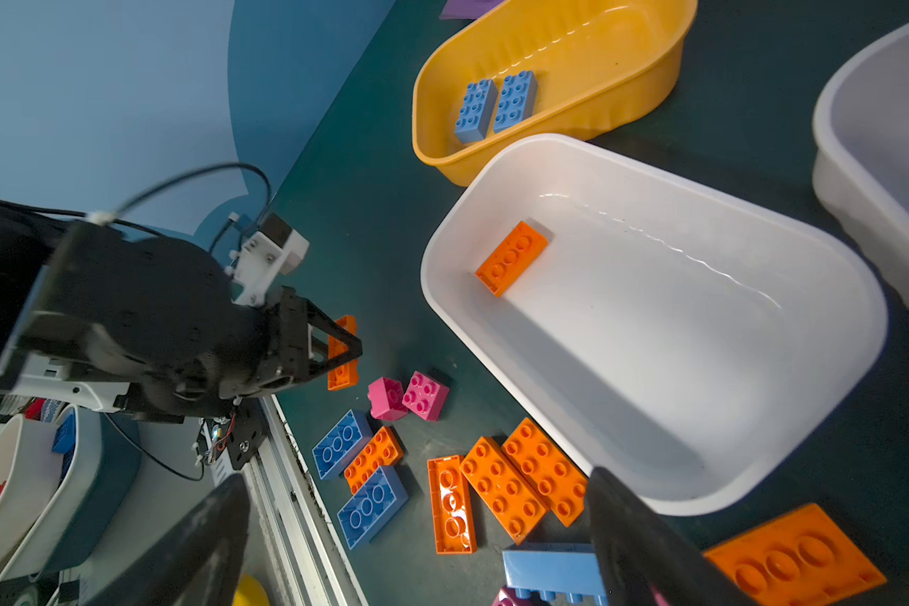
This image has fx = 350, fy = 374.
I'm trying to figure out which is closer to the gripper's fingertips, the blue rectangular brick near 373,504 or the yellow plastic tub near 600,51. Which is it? blue rectangular brick
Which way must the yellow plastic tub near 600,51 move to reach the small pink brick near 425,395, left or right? left
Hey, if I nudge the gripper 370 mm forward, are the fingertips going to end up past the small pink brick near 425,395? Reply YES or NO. YES
